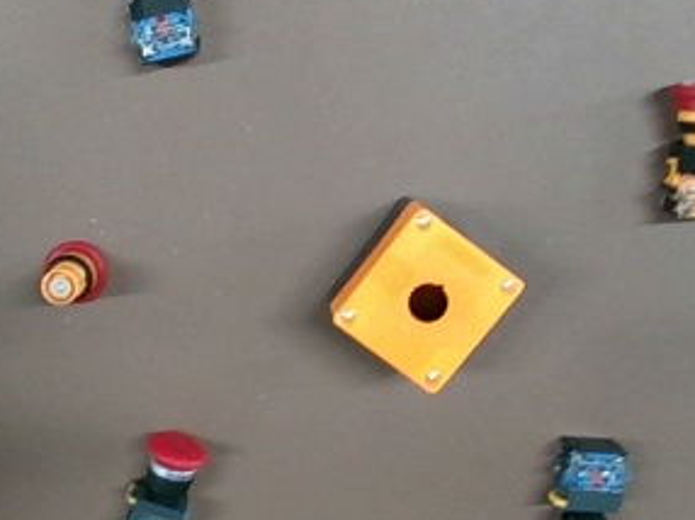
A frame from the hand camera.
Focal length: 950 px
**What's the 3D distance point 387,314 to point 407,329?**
0.013 meters.

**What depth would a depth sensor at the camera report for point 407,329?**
0.518 meters.

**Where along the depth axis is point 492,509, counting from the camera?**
0.610 meters.

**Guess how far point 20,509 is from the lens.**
0.586 meters.

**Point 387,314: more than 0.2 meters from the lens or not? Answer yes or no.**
Yes.

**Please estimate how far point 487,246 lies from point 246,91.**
0.170 meters.

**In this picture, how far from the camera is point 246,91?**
0.550 meters.

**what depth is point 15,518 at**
0.588 meters.

